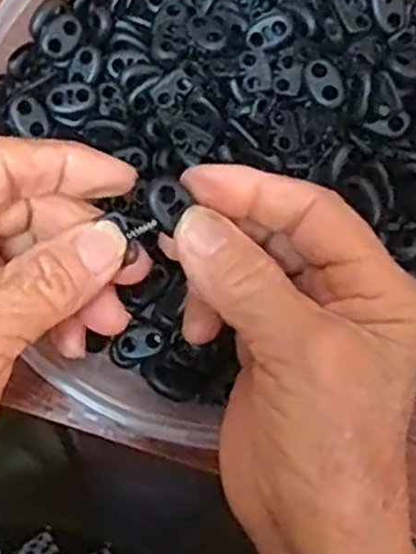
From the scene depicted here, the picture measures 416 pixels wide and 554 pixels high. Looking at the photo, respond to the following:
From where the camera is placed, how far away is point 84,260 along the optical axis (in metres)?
0.223

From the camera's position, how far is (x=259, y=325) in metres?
0.213

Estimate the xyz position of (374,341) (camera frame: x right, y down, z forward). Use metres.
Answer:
(0.048, 0.018, 0.213)

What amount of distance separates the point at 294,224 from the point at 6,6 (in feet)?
0.517

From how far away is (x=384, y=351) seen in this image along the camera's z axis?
213 millimetres

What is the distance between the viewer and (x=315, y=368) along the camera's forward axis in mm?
202

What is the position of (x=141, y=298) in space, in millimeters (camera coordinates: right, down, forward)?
(-28, 9, 307)

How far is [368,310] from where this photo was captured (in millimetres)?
218

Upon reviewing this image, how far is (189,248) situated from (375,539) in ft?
0.320

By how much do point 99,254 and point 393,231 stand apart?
12.4 cm

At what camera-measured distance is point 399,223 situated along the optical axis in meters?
0.289

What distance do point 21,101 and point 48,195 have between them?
0.090 m

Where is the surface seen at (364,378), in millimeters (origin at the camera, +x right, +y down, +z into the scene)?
(43, 28, 207)

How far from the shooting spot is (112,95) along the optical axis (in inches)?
12.18

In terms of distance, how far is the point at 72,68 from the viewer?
1.007 ft

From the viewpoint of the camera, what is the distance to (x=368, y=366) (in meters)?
0.208

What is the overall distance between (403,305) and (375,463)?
0.046 meters
